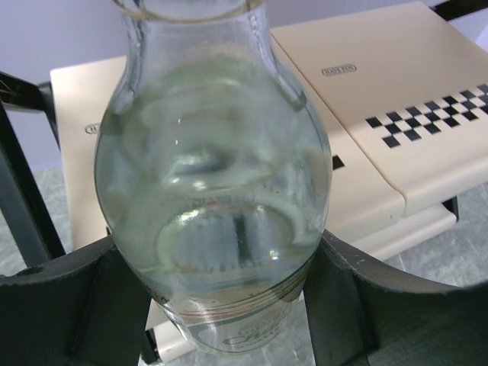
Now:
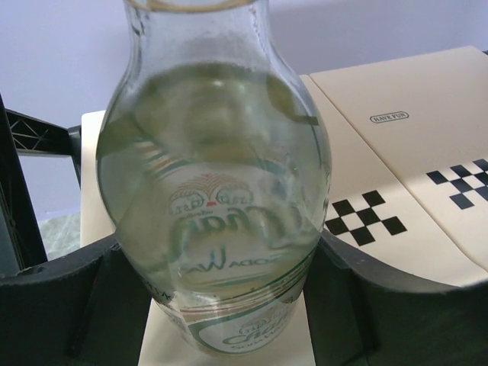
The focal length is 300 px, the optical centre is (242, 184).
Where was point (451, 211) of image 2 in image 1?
[382, 150]
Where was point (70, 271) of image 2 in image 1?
on the gripper
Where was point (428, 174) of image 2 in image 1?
[367, 120]
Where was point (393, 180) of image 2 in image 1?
[338, 127]
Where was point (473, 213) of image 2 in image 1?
[400, 151]
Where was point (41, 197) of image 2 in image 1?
hidden
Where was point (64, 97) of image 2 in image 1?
[26, 52]
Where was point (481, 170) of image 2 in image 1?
[411, 116]
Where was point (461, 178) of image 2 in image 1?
[394, 122]
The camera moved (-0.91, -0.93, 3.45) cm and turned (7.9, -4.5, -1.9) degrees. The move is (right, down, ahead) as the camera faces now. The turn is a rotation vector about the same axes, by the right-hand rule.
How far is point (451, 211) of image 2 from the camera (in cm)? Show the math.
Same point in image 1: (382, 150)
Lens distortion: small
Without the rotation = (382, 150) rotated by (-7.9, 4.5, 1.9) degrees = (411, 196)
Disparity in x = 411 - 451 = -40 px
Pixels from centre = 411 - 242 = 169 px
Depth = (focal length * move right - pixels from centre * move ahead) / disparity = (300 * (-0.91) - 169 * 3.45) / (-40) = (-273 - 583.05) / (-40) = -856.05 / (-40) = 21.4 cm
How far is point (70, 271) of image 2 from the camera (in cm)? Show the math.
Same point in image 1: it moves with the camera, so can't triangulate
Estimated depth ~ 7.6 cm
